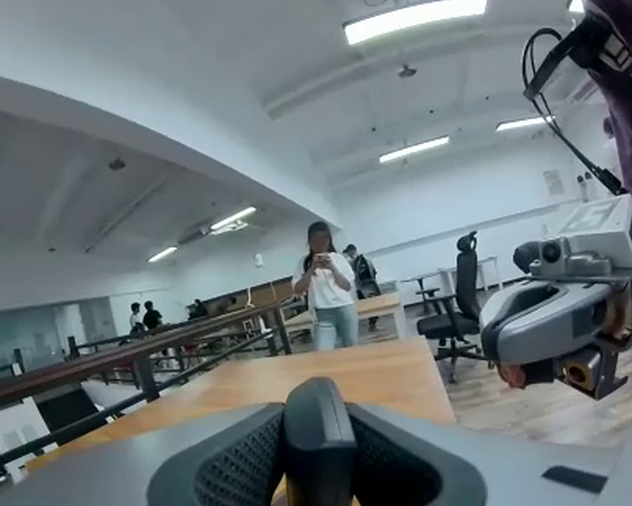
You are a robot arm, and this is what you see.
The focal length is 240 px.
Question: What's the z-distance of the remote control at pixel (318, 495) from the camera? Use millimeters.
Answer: 59 millimeters.

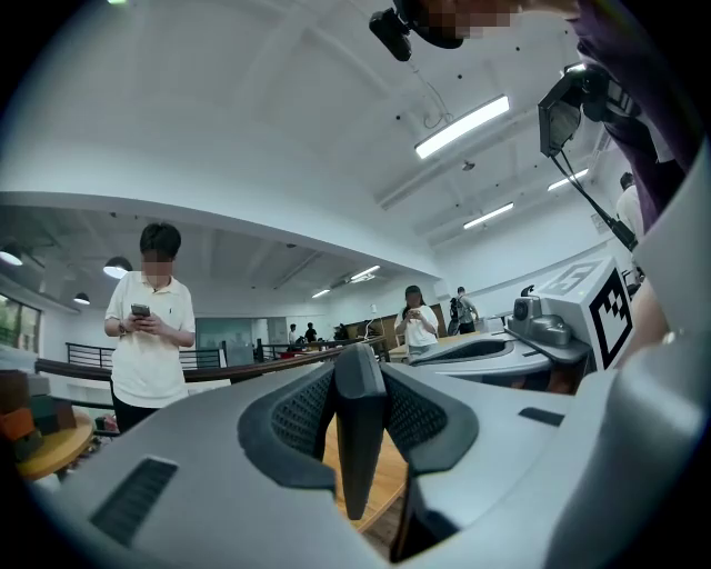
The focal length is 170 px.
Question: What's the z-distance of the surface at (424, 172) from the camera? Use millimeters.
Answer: 2736 millimeters.

